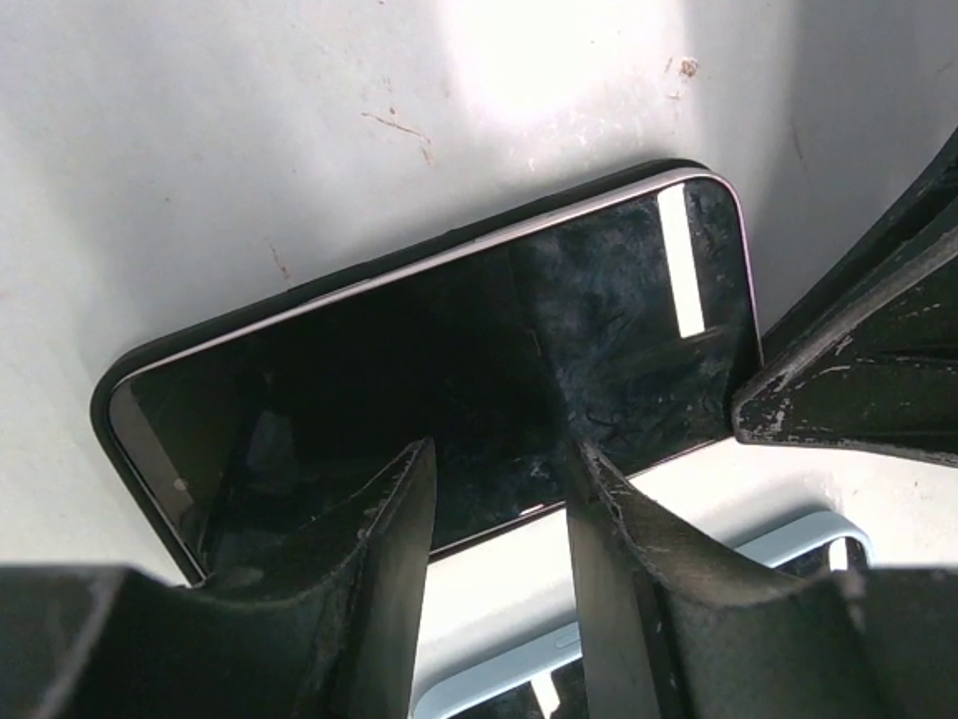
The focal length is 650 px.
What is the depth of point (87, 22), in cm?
12.2
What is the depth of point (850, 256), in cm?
16.0
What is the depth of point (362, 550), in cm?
8.4
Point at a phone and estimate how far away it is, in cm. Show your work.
Position in the image: (588, 313)
Edges: (139, 504), (750, 283)
Size in pixels = √((750 − 139)² + (504 − 283)²) = 650 px
Real size ≈ 15.1 cm
Distance = focal length × real size ÷ size in pixels = 650 × 15.1 ÷ 650 = 15.1 cm
